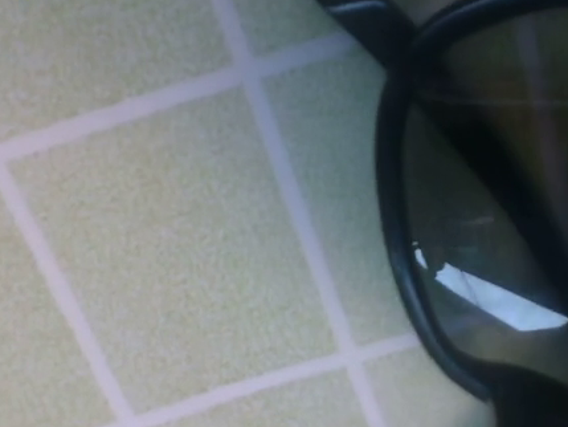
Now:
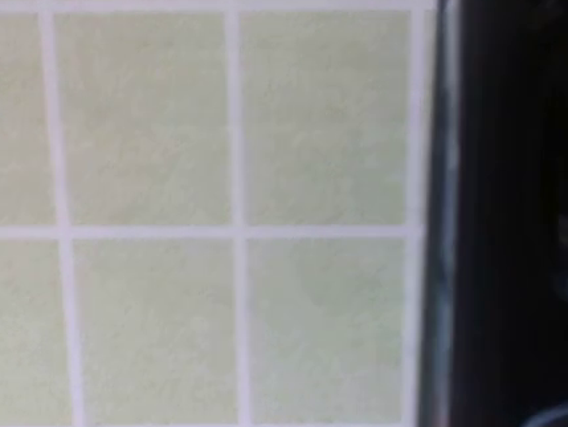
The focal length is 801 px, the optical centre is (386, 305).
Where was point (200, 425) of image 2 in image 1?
out of view
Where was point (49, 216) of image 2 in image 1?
out of view
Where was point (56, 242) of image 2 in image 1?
out of view
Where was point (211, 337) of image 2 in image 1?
out of view
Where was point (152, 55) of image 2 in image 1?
out of view
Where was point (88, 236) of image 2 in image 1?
out of view
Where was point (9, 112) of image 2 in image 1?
out of view
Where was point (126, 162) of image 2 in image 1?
out of view
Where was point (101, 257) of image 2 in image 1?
out of view
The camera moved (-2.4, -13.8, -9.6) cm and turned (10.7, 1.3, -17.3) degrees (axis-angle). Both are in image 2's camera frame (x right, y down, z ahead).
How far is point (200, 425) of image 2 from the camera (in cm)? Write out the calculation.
Match in image 1: out of view, so can't triangulate
Estimated depth ≈ 19.6 cm
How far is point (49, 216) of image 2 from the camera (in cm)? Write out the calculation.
Match in image 1: out of view, so can't triangulate
Estimated depth ≈ 18.4 cm
